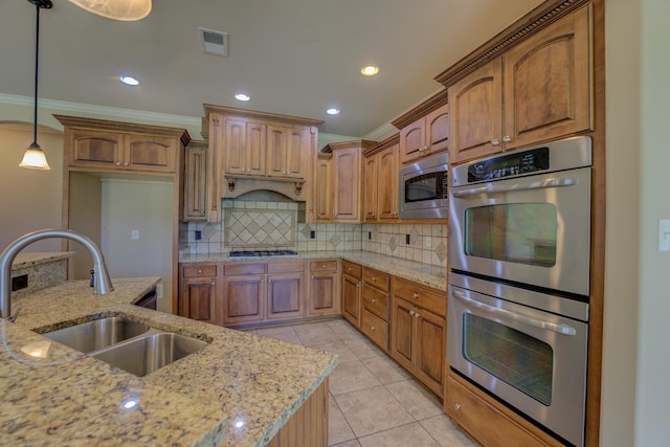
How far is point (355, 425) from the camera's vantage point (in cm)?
186

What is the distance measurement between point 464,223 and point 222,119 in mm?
2875

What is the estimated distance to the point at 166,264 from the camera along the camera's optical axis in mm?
3914

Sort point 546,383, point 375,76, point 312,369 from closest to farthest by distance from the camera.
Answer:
point 312,369, point 546,383, point 375,76

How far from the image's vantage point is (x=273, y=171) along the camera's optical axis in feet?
11.5

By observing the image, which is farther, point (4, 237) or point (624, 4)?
point (4, 237)

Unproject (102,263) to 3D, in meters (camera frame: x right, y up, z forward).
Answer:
(-1.04, -0.18, 1.25)

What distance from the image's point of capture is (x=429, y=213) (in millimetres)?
2332

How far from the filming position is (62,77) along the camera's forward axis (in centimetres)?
262

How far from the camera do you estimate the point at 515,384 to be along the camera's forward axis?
4.70ft

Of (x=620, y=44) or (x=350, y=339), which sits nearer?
(x=620, y=44)

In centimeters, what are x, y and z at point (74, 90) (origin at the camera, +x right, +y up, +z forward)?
(-266, 136, 288)

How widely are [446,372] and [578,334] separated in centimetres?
91

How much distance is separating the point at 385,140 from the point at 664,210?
2.39m

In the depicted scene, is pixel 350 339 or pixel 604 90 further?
pixel 350 339

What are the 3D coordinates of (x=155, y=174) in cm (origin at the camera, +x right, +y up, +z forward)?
(-200, 55, 313)

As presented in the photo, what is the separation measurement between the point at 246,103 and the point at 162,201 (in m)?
1.87

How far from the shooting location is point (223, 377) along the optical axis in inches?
31.2

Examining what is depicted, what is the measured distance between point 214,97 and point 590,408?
12.0 ft

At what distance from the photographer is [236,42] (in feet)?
6.85

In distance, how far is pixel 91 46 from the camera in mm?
2164

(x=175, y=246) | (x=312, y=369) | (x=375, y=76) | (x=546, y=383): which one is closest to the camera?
(x=312, y=369)

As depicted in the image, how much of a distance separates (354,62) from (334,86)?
0.44 metres
